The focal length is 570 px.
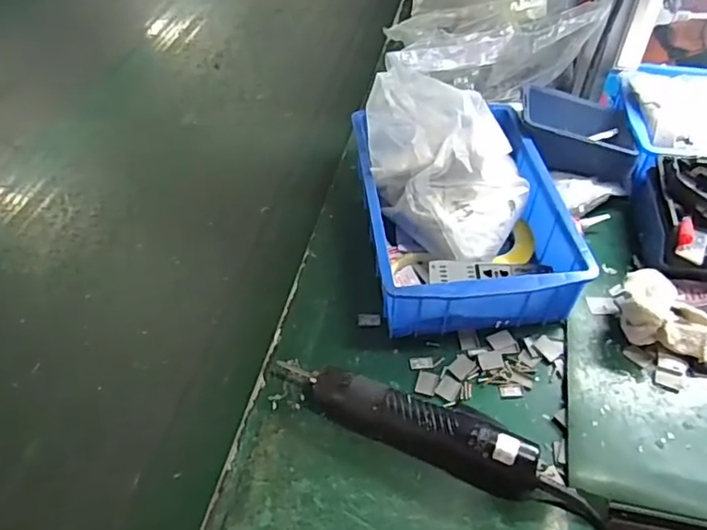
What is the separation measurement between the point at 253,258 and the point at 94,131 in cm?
36.3

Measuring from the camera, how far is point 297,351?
0.557 metres

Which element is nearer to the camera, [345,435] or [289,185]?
[345,435]

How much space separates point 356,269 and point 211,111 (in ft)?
1.298

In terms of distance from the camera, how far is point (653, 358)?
54.2 cm

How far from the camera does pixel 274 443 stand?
0.494 metres

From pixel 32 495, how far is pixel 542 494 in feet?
1.347

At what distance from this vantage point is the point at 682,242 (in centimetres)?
54.9

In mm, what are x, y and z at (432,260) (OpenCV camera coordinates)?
(83, -5, 593)

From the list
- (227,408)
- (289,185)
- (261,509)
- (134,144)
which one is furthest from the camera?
(134,144)

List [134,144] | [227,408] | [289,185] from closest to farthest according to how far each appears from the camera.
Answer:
[227,408] < [289,185] < [134,144]

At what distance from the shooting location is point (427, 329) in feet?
1.829

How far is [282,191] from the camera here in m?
0.726

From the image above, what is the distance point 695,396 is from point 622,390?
6.8 cm

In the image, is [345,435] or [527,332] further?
[527,332]

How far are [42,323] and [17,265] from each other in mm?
96

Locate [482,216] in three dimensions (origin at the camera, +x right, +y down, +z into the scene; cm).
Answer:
(13.5, -5.1, 59.1)

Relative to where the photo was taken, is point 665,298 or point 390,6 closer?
point 665,298

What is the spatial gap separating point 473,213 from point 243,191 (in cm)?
30.2

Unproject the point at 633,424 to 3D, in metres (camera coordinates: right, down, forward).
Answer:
(0.246, 0.140, 0.494)

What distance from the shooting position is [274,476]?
47.5 cm

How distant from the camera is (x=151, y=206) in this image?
72.1 centimetres

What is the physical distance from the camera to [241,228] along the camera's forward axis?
69.5 cm
